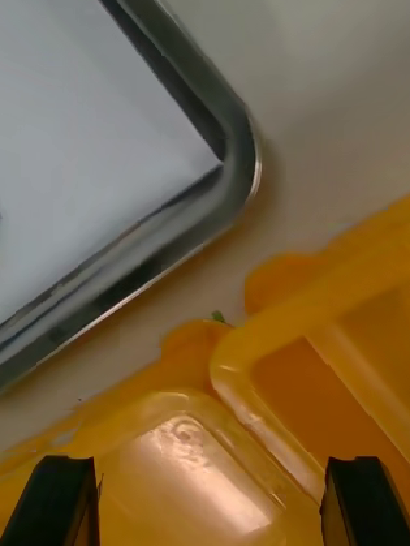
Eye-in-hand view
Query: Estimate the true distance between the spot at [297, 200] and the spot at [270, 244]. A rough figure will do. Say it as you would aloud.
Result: twenty-six millimetres
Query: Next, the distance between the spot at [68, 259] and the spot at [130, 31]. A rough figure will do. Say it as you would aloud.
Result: one hundred twenty millimetres
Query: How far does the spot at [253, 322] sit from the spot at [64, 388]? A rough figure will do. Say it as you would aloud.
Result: one hundred sixty-nine millimetres
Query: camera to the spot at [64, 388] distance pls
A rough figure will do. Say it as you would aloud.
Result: three hundred eighteen millimetres
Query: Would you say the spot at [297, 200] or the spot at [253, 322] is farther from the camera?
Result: the spot at [297, 200]
